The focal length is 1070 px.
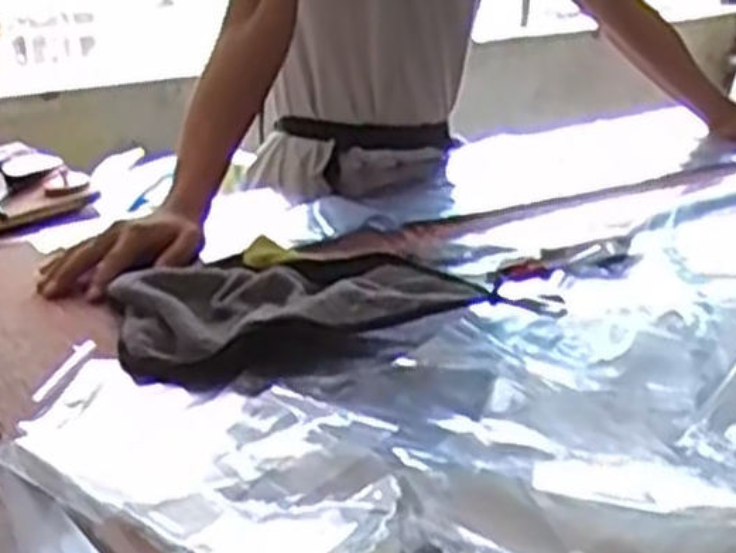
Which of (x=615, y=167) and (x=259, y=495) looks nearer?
(x=259, y=495)

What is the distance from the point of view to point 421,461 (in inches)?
22.05

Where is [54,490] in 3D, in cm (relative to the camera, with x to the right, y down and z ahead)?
(-17.3, 11.8, 58.1)

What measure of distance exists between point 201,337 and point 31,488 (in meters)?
0.173

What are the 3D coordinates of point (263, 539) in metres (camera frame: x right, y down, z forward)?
(-0.052, 0.130, 0.528)

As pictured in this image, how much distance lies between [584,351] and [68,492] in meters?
0.348

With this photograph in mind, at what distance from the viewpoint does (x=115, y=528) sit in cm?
54.5

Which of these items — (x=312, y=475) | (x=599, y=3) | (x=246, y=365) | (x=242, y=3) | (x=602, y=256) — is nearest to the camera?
(x=312, y=475)

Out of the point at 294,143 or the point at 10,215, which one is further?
the point at 10,215

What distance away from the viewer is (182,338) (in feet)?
2.462

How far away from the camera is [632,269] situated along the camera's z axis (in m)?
0.865

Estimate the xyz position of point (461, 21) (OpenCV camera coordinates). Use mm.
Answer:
(108, -296, 1255)

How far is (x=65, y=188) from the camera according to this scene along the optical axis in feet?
5.266

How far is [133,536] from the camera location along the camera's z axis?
1.766 feet

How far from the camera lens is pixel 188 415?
66.3cm

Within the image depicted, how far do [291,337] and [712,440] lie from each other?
0.890 ft

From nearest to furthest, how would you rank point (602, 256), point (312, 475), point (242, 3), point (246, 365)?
point (312, 475) < point (246, 365) < point (602, 256) < point (242, 3)

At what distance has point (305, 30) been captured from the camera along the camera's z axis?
1.106 m

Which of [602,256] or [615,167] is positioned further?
[615,167]

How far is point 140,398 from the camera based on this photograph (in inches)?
27.42

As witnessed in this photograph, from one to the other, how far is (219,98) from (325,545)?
56.2cm

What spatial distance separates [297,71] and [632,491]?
2.343 feet

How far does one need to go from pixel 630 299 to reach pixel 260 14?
462mm
